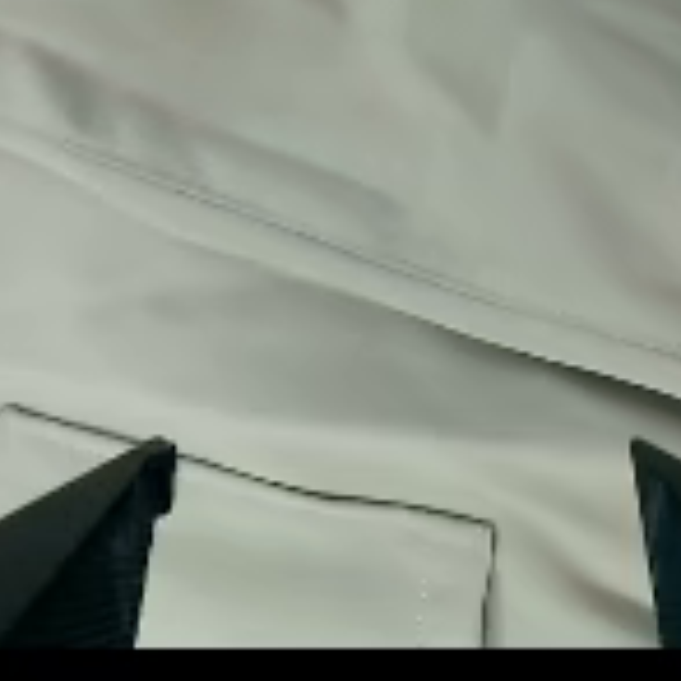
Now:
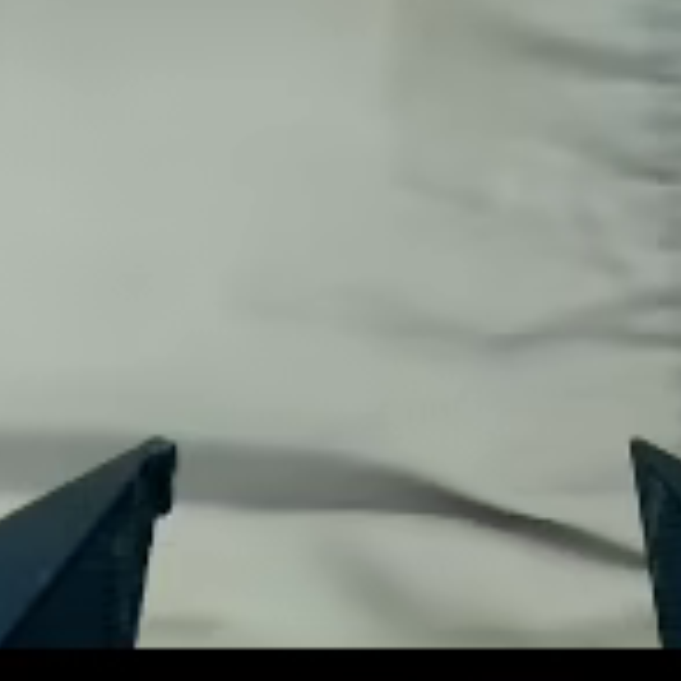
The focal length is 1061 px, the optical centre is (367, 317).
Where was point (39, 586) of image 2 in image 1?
on the gripper
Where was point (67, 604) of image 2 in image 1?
on the gripper
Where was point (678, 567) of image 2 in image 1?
on the gripper
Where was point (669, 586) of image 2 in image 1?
on the gripper
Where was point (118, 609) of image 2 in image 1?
on the gripper
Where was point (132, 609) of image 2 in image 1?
on the gripper
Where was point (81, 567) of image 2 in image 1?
on the gripper
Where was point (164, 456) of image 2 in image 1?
on the gripper
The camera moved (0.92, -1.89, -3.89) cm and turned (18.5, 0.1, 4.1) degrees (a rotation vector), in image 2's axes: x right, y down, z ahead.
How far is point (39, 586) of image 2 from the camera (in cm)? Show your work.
Same point in image 1: it moves with the camera, so can't triangulate
Depth by eye: about 13.8 cm
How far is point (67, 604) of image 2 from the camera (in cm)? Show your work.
Same point in image 1: it moves with the camera, so can't triangulate
Depth by eye: about 14.7 cm
